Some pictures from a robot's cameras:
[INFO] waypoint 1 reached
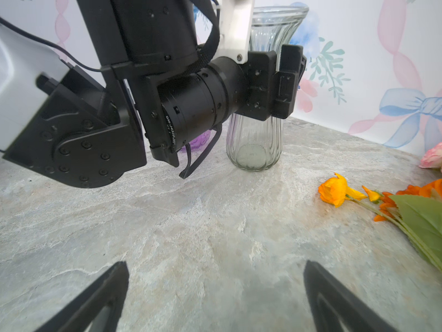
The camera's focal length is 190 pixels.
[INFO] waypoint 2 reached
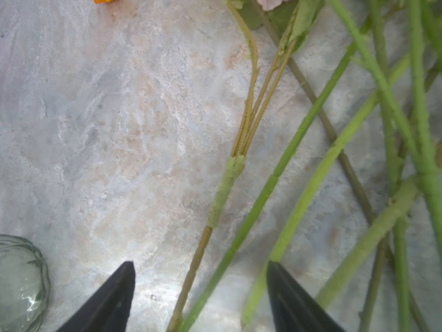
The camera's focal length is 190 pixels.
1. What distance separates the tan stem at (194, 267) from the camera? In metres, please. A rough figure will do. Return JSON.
{"estimate_m": 0.14}
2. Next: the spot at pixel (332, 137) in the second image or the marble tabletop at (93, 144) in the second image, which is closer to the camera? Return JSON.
{"estimate": "spot at pixel (332, 137) in the second image"}
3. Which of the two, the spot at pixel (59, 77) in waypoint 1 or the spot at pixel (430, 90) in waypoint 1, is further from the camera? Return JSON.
{"estimate": "spot at pixel (430, 90) in waypoint 1"}
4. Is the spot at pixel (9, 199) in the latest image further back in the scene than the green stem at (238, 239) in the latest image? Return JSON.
{"estimate": true}
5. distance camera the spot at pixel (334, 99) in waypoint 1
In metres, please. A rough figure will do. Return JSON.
{"estimate_m": 0.44}
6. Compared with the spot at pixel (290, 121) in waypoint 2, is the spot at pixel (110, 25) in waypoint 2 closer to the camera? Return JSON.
{"estimate": false}
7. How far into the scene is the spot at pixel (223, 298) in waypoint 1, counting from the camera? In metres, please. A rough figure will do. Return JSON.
{"estimate_m": 0.20}
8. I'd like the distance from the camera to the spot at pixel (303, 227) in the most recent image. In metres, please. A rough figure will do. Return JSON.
{"estimate_m": 0.13}
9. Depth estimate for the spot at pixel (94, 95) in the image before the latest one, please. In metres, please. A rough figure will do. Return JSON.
{"estimate_m": 0.13}
